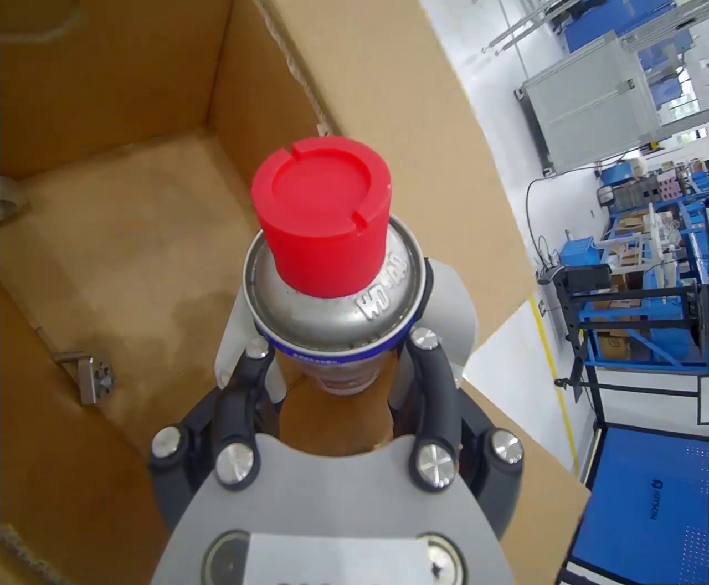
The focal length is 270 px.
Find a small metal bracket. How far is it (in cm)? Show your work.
Pixel: (92, 375)
Edges: (74, 351), (103, 396)
Span in pixels = sqrt((103 - 74)^2 + (396 - 351)^2) = 54 px
Physical span: about 4.3 cm
Depth = focal length * physical span / span in pixels = 270 * 4.3 / 54 = 21.5 cm
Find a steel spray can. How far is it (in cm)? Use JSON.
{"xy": [332, 317], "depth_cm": 8.2}
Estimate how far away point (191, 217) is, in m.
0.258
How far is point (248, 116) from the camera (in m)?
0.212
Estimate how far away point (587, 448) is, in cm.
234.9
